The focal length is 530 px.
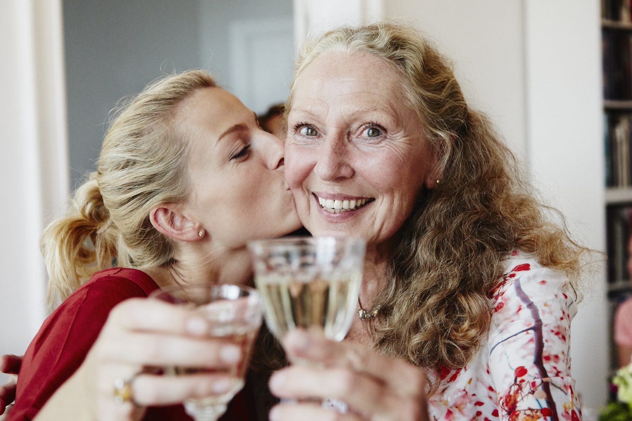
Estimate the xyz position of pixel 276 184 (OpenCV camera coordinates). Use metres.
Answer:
(-0.12, -0.08, 1.63)

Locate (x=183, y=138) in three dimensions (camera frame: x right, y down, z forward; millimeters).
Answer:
(-402, -220, 1623)

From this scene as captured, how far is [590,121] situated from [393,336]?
2178 mm

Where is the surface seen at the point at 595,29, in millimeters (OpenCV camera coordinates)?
(1529, -989, 2920)

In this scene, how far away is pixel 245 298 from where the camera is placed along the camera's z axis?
0.65 m

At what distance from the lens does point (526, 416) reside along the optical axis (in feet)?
3.43

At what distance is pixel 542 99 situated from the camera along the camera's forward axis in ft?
9.79

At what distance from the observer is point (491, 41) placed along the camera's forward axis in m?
2.92

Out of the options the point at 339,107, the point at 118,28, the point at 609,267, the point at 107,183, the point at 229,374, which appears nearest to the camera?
the point at 229,374

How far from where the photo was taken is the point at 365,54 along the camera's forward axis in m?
1.46

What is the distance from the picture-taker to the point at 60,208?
7.50ft

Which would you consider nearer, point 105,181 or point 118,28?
point 105,181

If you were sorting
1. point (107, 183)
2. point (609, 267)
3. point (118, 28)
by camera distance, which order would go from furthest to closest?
point (609, 267), point (118, 28), point (107, 183)

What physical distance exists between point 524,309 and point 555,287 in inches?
4.3

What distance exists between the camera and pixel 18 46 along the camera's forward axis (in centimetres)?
222

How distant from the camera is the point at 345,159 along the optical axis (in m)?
1.40

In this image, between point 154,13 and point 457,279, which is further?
point 154,13

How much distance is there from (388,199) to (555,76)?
2032 mm

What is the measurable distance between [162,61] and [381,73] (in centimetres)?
154

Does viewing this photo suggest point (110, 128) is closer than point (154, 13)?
Yes

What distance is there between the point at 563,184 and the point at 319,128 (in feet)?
6.74

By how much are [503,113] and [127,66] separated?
1997 mm

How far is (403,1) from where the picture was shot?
266 cm
